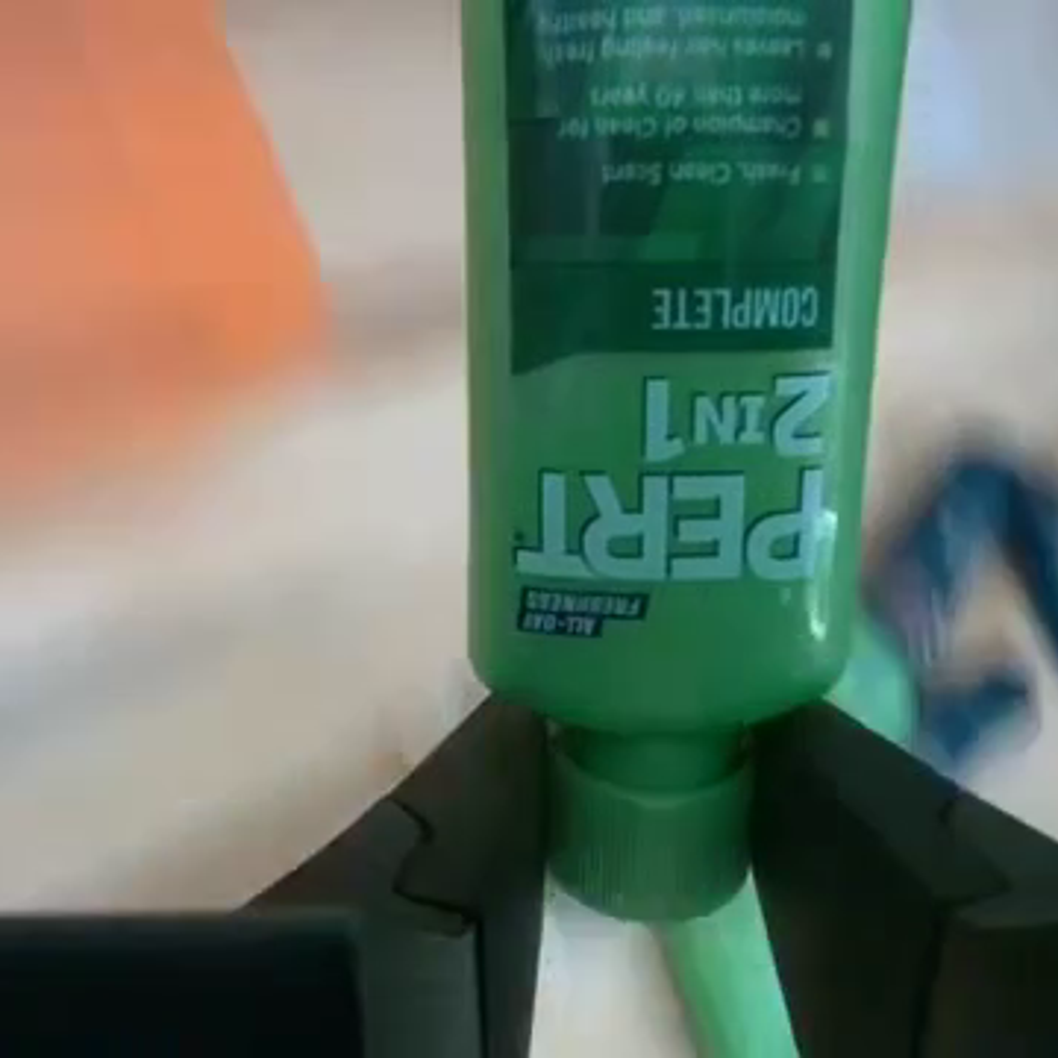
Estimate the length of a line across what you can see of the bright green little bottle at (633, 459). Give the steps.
Actual size ≈ 3.5 cm
Opposite edges: (471, 459), (862, 459)
Size in the image = 862 - 471 = 391 px
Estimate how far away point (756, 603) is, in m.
0.08
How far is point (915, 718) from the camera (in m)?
0.34
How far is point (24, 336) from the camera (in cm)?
23.1
